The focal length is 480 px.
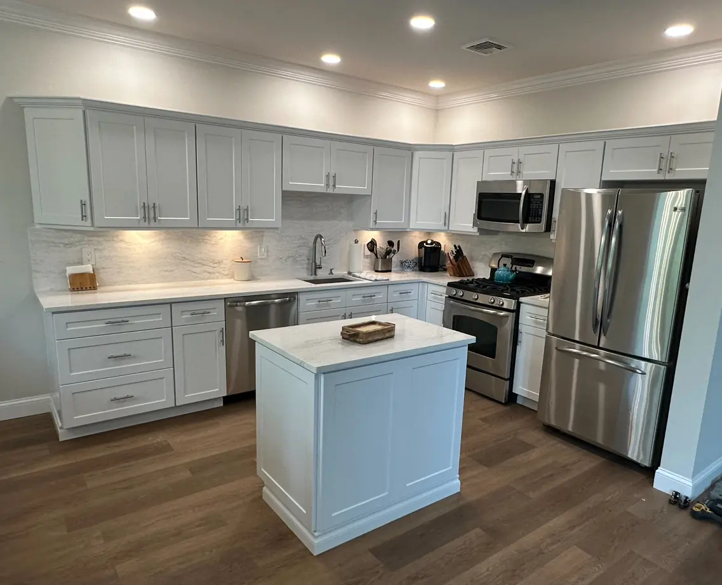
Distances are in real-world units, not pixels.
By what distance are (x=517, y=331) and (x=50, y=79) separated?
400 cm

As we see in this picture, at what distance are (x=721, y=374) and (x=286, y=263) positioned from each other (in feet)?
11.3

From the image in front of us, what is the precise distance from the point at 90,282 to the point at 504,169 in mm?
3615

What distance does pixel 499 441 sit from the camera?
3510 millimetres

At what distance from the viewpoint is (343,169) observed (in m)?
4.54

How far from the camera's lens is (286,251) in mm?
4633

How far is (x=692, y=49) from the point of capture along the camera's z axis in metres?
3.52

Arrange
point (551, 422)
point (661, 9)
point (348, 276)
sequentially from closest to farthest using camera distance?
1. point (661, 9)
2. point (551, 422)
3. point (348, 276)

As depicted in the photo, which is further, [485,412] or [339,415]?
[485,412]

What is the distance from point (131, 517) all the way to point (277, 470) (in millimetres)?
793

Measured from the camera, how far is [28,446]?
3.21m

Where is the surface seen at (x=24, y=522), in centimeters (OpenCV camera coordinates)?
(-170, 117, 245)

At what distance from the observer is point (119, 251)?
381 cm

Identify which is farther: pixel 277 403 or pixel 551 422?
pixel 551 422

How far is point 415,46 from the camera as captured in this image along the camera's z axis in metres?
3.71

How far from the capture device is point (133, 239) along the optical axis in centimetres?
386

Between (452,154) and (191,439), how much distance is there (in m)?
3.56

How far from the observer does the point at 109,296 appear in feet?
11.3

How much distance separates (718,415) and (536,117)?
299cm

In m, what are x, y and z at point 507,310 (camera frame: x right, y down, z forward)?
(1.23, 0.15, 4.05)

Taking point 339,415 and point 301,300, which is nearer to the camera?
point 339,415

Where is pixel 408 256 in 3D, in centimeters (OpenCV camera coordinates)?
(55, -41, 557)

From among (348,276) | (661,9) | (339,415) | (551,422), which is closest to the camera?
(339,415)
